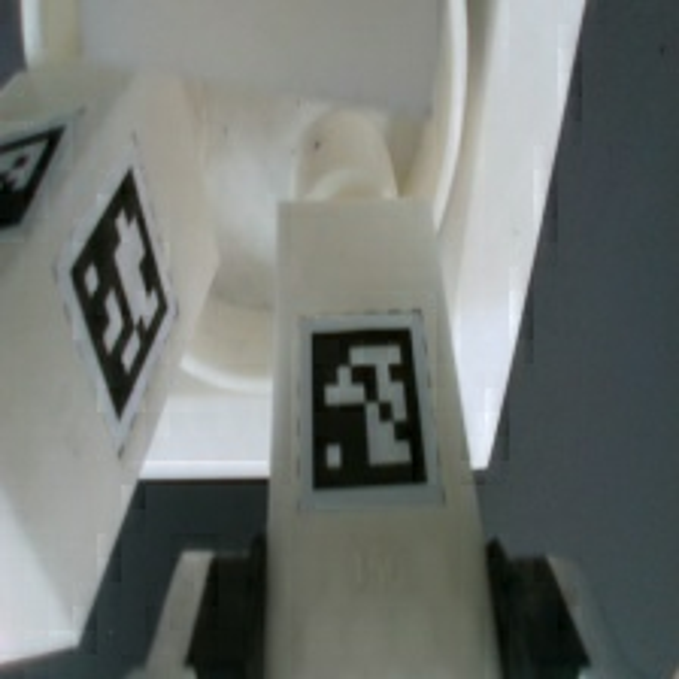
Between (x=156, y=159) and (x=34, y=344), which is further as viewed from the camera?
(x=156, y=159)

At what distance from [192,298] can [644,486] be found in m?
0.20

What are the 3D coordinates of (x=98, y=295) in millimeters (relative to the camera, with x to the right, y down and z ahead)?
(-44, -4, 85)

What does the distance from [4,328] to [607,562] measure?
0.25 meters

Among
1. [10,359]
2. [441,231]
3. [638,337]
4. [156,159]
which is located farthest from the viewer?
[638,337]

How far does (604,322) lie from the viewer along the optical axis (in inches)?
7.19

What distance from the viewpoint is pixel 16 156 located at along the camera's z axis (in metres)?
0.09

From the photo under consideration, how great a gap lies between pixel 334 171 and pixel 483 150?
0.147 feet

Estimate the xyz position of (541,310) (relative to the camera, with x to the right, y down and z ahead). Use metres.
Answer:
(0.073, -0.005, 0.179)

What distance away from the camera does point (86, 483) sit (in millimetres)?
82

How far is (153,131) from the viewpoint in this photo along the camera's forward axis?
10.0cm

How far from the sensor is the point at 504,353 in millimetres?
147

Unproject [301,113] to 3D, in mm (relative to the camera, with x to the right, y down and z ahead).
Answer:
(-12, -36, 138)

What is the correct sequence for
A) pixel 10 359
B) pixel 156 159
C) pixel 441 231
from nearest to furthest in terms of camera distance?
pixel 10 359 < pixel 156 159 < pixel 441 231

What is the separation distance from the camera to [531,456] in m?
0.21

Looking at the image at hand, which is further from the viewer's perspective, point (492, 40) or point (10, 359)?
point (492, 40)

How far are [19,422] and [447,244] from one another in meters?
0.10

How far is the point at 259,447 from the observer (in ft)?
0.51

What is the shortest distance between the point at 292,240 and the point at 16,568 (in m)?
0.05

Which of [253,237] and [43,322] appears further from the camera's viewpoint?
[253,237]

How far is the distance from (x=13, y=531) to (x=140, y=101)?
0.05 meters

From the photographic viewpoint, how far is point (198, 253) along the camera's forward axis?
0.12 metres

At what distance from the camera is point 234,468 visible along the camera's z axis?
15.8cm
